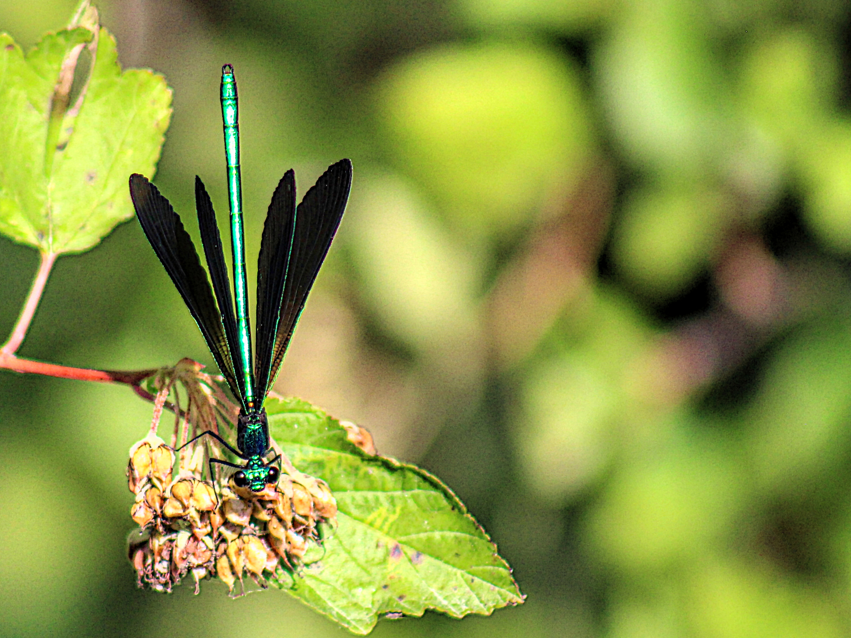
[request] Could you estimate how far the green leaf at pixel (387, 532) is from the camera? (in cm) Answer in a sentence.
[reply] From where the picture was taken, the green leaf at pixel (387, 532) is about 14.5 centimetres away.
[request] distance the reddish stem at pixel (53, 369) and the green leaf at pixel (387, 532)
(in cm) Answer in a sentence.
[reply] The distance separating the reddish stem at pixel (53, 369) and the green leaf at pixel (387, 532) is roughly 4.5 centimetres.
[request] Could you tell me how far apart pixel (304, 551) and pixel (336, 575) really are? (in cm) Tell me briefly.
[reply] The straight-line distance between pixel (304, 551) and pixel (336, 575) is 0.5 centimetres.
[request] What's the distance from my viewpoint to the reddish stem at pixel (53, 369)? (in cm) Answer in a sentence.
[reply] In camera coordinates, the reddish stem at pixel (53, 369) has a depth of 14.7 centimetres.
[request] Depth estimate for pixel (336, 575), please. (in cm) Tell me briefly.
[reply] Along the camera's viewing axis, pixel (336, 575) is 14.4 centimetres out.
